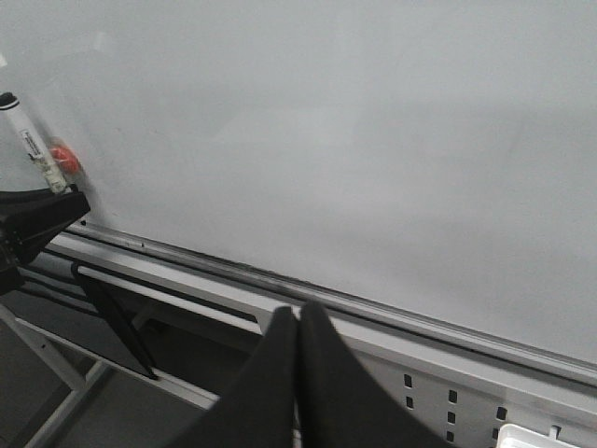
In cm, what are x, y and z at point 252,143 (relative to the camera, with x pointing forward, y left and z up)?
(29.6, 3.2, 4.6)

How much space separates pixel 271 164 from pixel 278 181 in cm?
1.4

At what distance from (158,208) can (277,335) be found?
13.29 inches

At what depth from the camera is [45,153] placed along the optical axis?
1.321 feet

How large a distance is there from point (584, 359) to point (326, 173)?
0.654 feet

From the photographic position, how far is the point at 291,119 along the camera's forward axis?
0.269m

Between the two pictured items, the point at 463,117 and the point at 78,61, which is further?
the point at 78,61

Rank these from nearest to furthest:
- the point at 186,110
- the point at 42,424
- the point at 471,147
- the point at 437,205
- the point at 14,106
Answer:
the point at 471,147
the point at 437,205
the point at 186,110
the point at 14,106
the point at 42,424

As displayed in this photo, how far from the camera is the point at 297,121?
26.8 centimetres

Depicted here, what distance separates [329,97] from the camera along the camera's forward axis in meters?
0.247

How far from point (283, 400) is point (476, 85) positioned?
7.11 inches

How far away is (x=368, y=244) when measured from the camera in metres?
0.307

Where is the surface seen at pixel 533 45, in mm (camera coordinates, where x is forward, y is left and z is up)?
(184, -92, 67)

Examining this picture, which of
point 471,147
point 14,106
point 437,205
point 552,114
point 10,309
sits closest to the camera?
point 552,114

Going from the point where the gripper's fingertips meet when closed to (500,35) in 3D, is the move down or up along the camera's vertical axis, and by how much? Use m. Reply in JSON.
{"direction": "up", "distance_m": 0.104}

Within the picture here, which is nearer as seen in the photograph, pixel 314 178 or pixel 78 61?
pixel 314 178

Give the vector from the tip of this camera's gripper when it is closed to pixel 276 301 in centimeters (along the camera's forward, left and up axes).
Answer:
(31.4, 2.5, -5.1)

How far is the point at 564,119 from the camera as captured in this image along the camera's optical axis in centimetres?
19.8

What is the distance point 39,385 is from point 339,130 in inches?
49.00

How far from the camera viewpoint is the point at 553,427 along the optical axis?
380 mm

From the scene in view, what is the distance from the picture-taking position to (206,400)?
763 mm

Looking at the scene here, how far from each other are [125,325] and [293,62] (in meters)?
0.589

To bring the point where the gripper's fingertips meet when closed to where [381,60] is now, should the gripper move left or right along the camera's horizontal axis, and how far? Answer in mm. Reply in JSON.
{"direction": "right", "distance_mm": 37}

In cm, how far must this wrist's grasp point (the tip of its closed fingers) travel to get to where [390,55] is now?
15.3

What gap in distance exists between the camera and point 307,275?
1.212 ft

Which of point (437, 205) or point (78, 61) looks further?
point (78, 61)

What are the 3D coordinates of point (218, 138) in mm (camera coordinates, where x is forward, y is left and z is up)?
(308, 56, 51)
